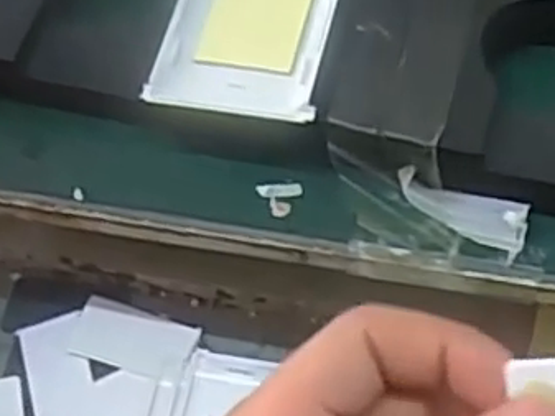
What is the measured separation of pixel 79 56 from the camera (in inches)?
16.21

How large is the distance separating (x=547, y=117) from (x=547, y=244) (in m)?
0.050

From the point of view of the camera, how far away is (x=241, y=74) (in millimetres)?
377

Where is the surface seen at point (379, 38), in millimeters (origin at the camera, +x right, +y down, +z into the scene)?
(41, -69, 380)

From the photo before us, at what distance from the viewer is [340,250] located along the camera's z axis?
0.375 metres

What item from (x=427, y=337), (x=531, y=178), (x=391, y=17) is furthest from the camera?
(x=391, y=17)

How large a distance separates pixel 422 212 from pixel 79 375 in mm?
199

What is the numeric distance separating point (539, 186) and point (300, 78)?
10.2 centimetres

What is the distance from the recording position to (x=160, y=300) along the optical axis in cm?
49.2

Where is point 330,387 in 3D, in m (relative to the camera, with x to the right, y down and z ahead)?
(0.012, 0.040, 0.211)

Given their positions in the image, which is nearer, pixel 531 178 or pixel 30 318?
pixel 531 178

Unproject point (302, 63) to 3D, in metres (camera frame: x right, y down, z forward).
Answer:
(0.010, -0.058, 0.376)

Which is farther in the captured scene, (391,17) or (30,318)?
(30,318)

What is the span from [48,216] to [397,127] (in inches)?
6.09

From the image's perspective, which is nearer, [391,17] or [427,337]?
[427,337]

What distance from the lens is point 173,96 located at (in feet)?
1.239

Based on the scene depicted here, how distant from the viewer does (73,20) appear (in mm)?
416

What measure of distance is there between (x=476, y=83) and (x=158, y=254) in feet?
0.635

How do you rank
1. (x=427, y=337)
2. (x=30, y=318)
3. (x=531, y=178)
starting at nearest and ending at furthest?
(x=427, y=337), (x=531, y=178), (x=30, y=318)

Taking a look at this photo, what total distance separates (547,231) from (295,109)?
0.109 meters

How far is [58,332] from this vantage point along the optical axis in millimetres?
479

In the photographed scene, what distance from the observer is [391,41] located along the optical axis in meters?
0.379

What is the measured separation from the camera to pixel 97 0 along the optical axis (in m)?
0.422
